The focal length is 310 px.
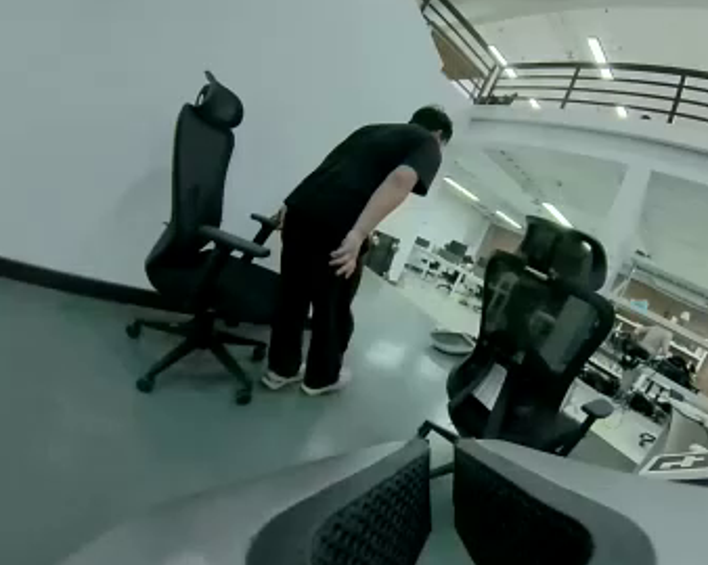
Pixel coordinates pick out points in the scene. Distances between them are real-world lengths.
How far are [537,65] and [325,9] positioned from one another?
365.7cm

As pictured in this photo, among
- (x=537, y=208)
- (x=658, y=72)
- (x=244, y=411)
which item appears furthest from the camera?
(x=537, y=208)

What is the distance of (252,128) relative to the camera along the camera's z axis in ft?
5.340

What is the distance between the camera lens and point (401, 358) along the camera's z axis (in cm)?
240.5

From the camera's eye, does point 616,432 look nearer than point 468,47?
Yes

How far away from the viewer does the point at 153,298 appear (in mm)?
1727

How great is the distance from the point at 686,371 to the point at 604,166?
7.543ft

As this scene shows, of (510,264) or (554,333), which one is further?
(510,264)

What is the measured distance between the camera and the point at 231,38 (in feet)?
4.472

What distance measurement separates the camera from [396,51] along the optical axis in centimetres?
176.7

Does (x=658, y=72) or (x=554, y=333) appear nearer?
(x=554, y=333)

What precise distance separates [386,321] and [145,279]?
214.5 centimetres

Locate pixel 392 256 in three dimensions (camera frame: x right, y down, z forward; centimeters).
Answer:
(67.0, -46.5, 557.8)

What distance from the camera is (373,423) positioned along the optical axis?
152.2cm

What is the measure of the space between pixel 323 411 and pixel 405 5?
241.3 centimetres

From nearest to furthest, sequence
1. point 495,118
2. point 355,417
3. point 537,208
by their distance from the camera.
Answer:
point 355,417, point 495,118, point 537,208

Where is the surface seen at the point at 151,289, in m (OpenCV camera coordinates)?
(-1.125, 0.036, 1.707)

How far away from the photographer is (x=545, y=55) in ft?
12.713

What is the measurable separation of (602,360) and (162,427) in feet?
11.020

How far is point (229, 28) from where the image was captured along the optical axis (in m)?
1.333

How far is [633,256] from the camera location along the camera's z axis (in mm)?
2328

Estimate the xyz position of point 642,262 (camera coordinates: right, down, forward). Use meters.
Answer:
(2.767, -0.215, 2.292)

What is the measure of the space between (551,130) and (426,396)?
3.357 metres
